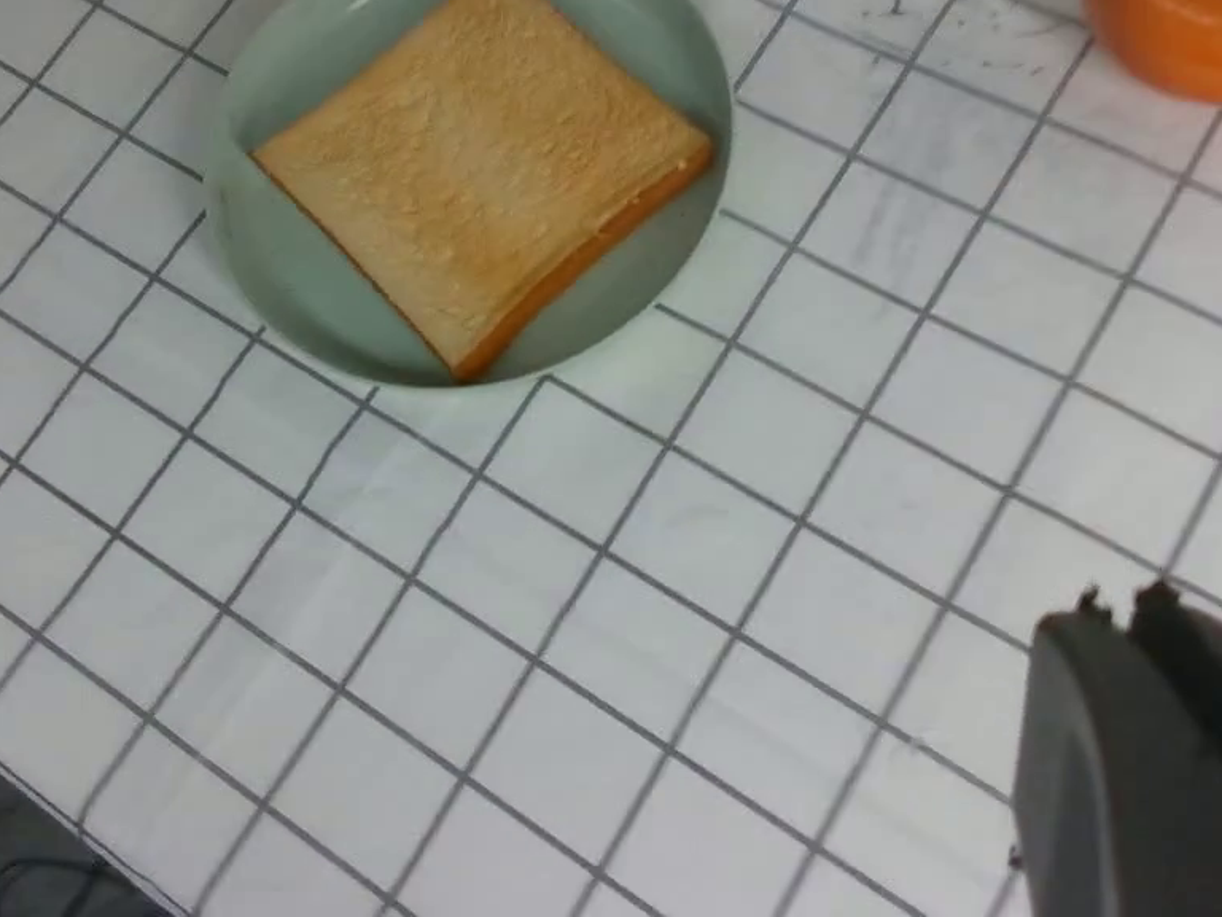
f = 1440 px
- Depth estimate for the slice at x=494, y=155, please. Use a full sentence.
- The slice at x=494, y=155 appears at a camera distance of 46 cm.
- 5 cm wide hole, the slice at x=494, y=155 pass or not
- nope
